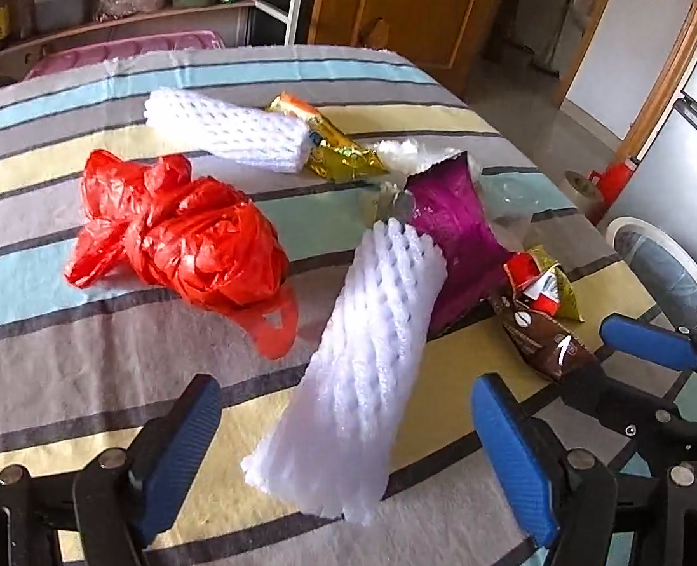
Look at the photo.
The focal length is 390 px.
Depth check: is pixel <548, 432> in front of pixel <669, 316> from the camera's point of view?
A. Yes
B. No
Answer:
A
Identify whichever of pixel <474, 446> and pixel <313, 70> lies farther from the camera.
A. pixel <474, 446>
B. pixel <313, 70>
Answer:
B
If you stretched a string from pixel <634, 286> straight to pixel <548, 432>, how long would it be?
A. 13.1 cm
B. 21.7 cm
C. 36.0 cm
Answer:
B
Distance, pixel <335, 47> to pixel <669, 316>?
A. 54.8 cm
B. 89.2 cm
Answer:
A
For my depth test, please say which of pixel <335, 47> and pixel <415, 170> is the farther object.
A. pixel <335, 47>
B. pixel <415, 170>
Answer:
A
Please report the distance between the lens and pixel <634, 286>.
A. 22.7 cm
B. 34.3 cm
Answer:
A
